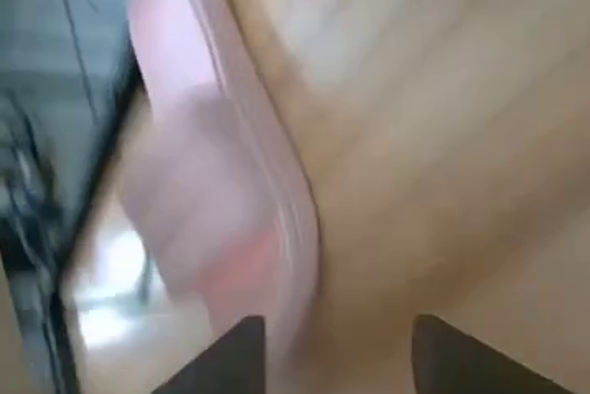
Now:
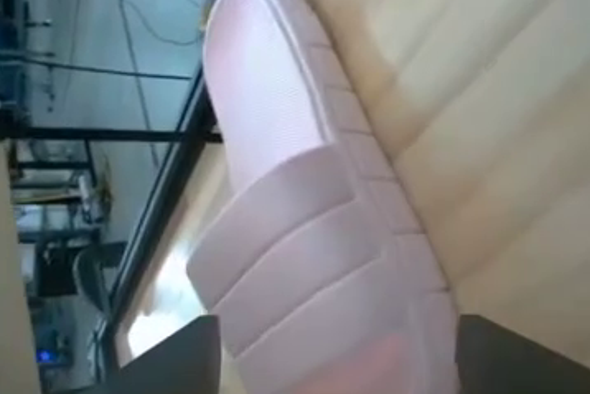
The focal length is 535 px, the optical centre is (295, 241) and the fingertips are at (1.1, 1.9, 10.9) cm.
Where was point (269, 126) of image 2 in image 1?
[180, 66]
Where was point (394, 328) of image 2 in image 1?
[270, 229]
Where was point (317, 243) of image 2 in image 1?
[216, 173]
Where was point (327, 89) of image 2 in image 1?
[223, 42]
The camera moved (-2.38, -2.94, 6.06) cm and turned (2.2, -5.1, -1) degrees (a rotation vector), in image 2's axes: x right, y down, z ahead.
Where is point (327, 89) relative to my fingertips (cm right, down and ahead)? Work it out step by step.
Same point in image 1: (223, 42)
Lens distortion: small
With the camera's turn undone = (223, 42) rotated by (-2.2, 5.1, 1) degrees = (275, 66)
Shift in x = 275 − 327 = -52 px
Pixels from centre = 275 − 295 = -20 px
Depth = (focal length × move right − pixels from centre × move ahead) / shift = (535 × (-2.38) − (-20) × 6.06) / (-52) = (-1273.3 − (-121.2)) / (-52) = -1152.1 / (-52) = 22.2 cm
Right of the camera = (x − centre x) × depth / focal length = (327 − 295) × 22.2 / 535 = 1.3 cm
Down from the camera = (y − centre y) × depth / focal length = (89 − 241) × 22.2 / 535 = -6.3 cm
From the fingertips = (right, down, depth) − fingertips = (1.3, -6.3, 22.2) − (1.1, 1.9, 10.9) = (0.2, -8.2, 11.3) cm
Would closing now pinch that exact spot? no
